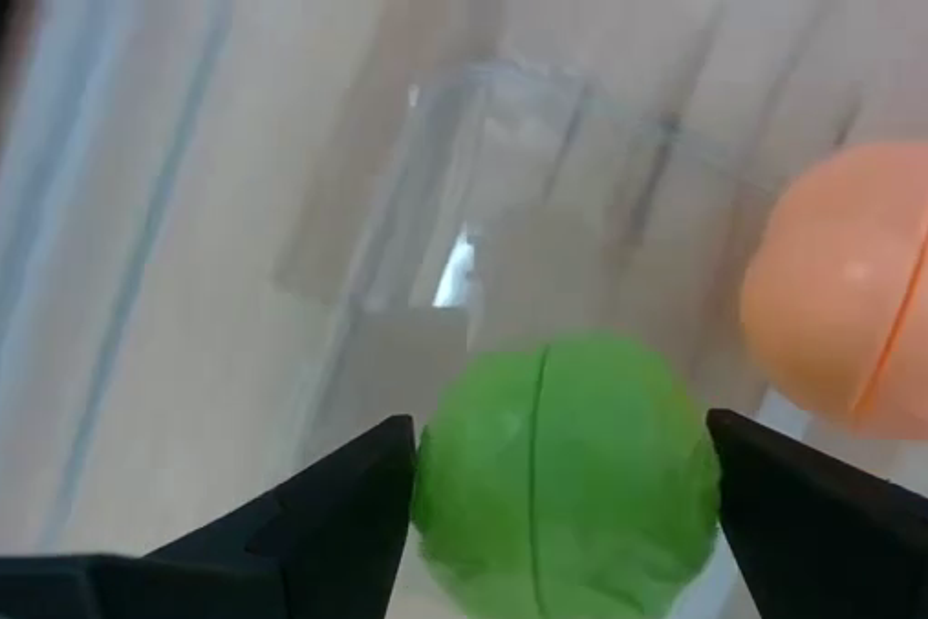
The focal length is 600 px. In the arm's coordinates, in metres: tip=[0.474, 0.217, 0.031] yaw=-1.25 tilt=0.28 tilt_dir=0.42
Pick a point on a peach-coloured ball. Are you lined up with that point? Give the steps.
Peach-coloured ball: pixel (903, 290)
Where the gripper would land: (556, 439)
Gap right in the picture ≈ 0.048 m
Gap up in the picture ≈ 0.027 m
Picture right, in the arm's axes = (cos(yaw), sin(yaw)) = (cos(-1.25), sin(-1.25)) = (0.315, -0.949)
Picture up, in the arm's axes = (-sin(yaw), cos(yaw)) = (0.949, 0.315)
Move = gap right * picture right + gap up * picture up = 0.048 * (0.315, -0.949) + 0.027 * (0.949, 0.315) = (0.041, -0.037) m
New position = tip + move = (0.474, 0.217) + (0.041, -0.037) = (0.515, 0.180) m
Distance to move = sqrt(0.041^2 + (-0.037)^2) = 0.055 m
Lined up (within 0.02 m)? 0.055 >= 0.02, so no
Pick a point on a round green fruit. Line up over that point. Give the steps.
Round green fruit: pixel (564, 480)
Where the gripper would land: (556, 439)
Gap right in the picture ≈ 0.000 m
Gap up in the picture ≈ 0.002 m
Picture right, in the arm's axes = (cos(yaw), sin(yaw)) = (cos(-1.25), sin(-1.25)) = (0.315, -0.949)
Picture up, in the arm's axes = (-sin(yaw), cos(yaw)) = (0.949, 0.315)
Move = gap right * picture right + gap up * picture up = 0.000 * (0.315, -0.949) + 0.002 * (0.949, 0.315) = (0.002, 0.001) m
New position = tip + move = (0.474, 0.217) + (0.002, 0.001) = (0.476, 0.218) m
Distance to move = sqrt(0.002^2 + 0.001^2) = 0.002 m
Already lined up (within 0.02 m)? 0.002 < 0.02, so yes
